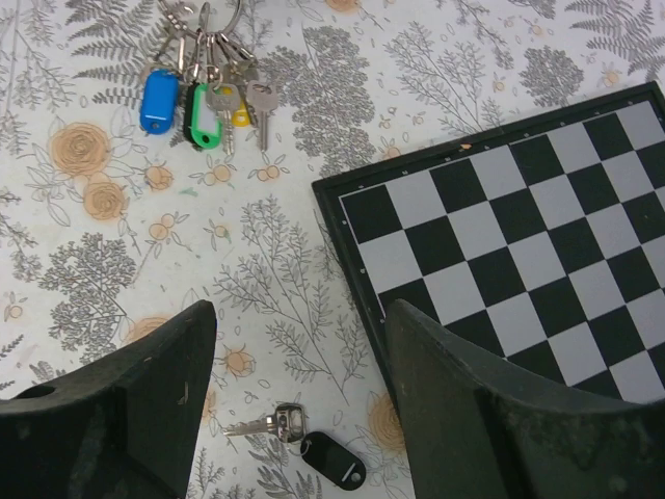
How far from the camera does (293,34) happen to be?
1.164 feet

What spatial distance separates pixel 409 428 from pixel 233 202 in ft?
0.763

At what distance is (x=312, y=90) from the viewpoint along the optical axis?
34.9 centimetres

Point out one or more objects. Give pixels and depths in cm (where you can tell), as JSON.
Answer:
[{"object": "keys", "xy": [273, 423], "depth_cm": 29.2}, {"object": "keyring", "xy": [206, 94]}]

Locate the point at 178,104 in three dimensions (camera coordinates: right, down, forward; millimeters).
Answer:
(-113, -106, 323)

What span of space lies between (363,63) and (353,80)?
1.8 cm

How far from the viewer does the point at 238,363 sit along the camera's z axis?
0.296 metres

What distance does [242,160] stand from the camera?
1.065 feet

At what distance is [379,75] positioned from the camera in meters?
0.365

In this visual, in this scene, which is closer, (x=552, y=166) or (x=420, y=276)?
(x=420, y=276)

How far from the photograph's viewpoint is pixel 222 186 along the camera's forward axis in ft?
1.042

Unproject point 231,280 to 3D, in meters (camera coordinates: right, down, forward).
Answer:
(-0.070, 0.021, 0.306)

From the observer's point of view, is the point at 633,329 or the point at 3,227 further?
the point at 633,329

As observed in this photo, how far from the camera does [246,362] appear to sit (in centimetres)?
29.7

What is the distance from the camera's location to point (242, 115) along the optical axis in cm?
33.1

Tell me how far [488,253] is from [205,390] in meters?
0.251

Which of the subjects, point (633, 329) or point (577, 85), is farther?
point (577, 85)

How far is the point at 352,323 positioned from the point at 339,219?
0.242ft
